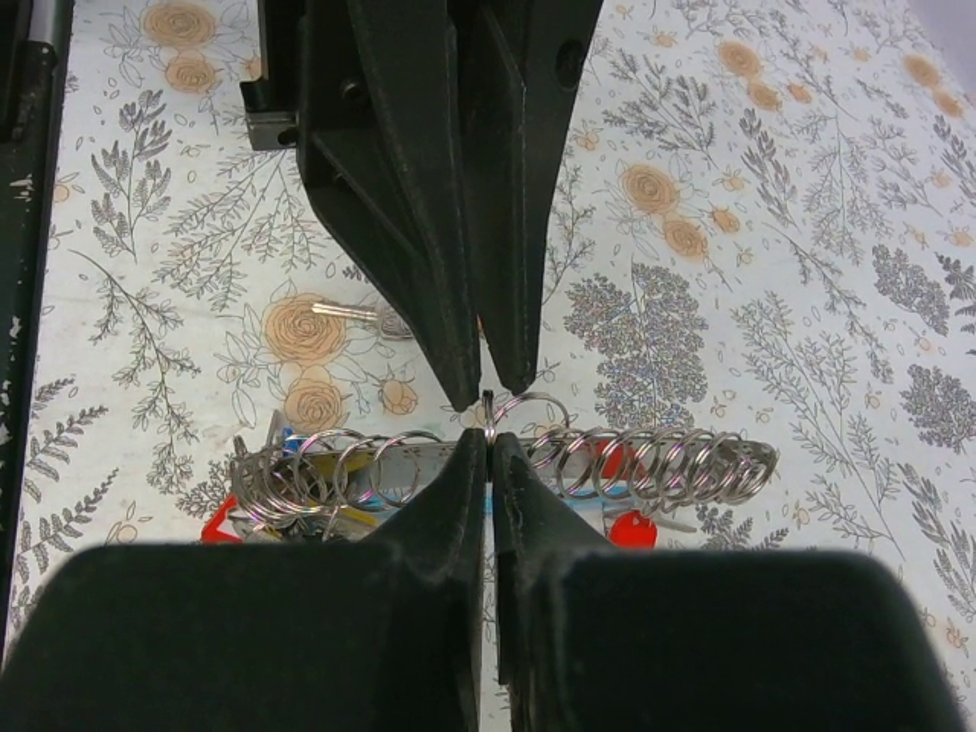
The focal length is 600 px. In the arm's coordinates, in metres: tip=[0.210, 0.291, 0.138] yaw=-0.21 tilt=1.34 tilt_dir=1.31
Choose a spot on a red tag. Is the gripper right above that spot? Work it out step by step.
Red tag: pixel (635, 532)
Spot straight below the gripper: (423, 542)
Error right in the picture ≈ 0.083 m
Error up in the picture ≈ 0.001 m
Picture right, in the arm's axes = (cos(yaw), sin(yaw)) = (cos(-0.21), sin(-0.21)) = (0.978, -0.208)
Picture up, in the arm's axes = (-sin(yaw), cos(yaw)) = (0.208, 0.978)
Move = error right × picture right + error up × picture up = 0.083 × (0.978, -0.208) + 0.001 × (0.208, 0.978) = (0.081, -0.016) m
Target = tip + move = (0.210, 0.291) + (0.081, -0.016) = (0.291, 0.275) m
Distance to move = √(0.081² + (-0.016)²) = 0.083 m
Lined up (within 0.02 m)? 0.083 ≥ 0.02, so no
